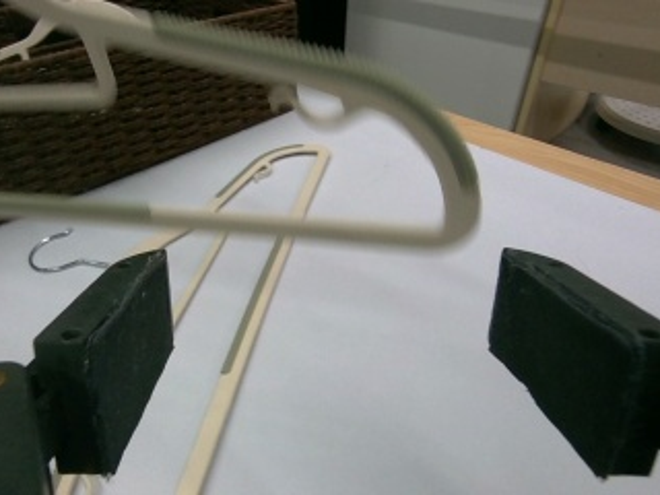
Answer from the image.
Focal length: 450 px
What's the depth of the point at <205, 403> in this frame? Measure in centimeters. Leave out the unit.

24.6

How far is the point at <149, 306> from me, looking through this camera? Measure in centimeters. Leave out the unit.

8.4

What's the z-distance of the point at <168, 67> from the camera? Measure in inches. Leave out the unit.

16.0

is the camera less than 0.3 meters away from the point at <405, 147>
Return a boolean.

false

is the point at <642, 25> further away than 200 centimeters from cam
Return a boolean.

false

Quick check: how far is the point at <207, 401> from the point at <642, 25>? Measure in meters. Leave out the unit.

1.439

